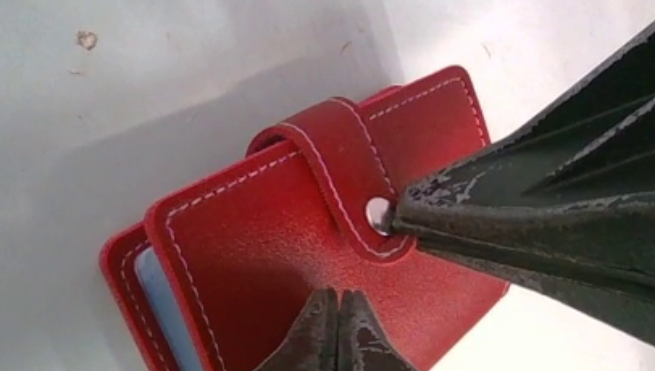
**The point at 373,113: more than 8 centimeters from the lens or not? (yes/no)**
yes

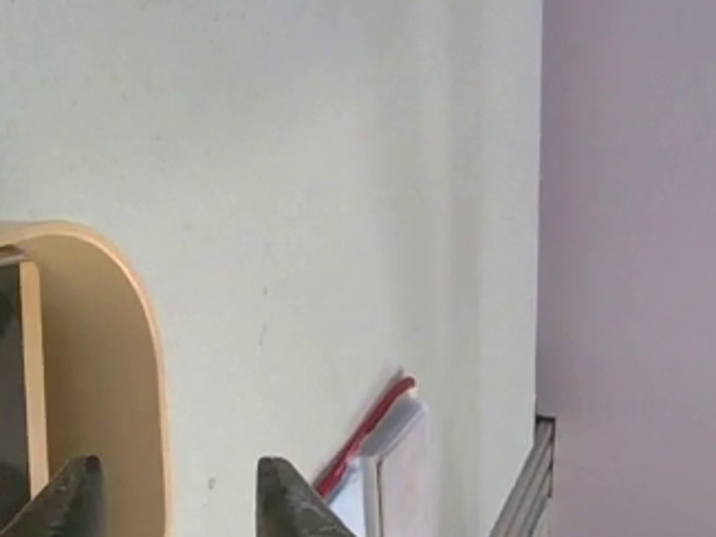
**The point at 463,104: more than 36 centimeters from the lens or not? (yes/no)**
yes

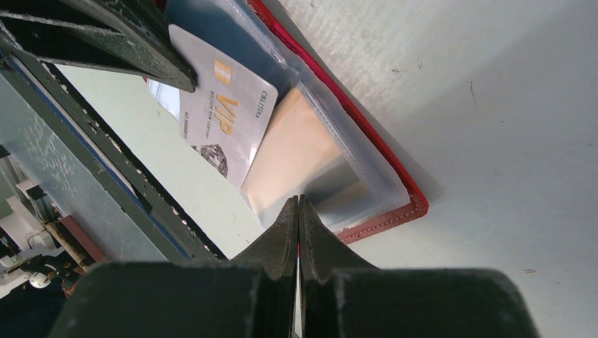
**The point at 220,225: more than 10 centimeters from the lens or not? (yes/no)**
yes

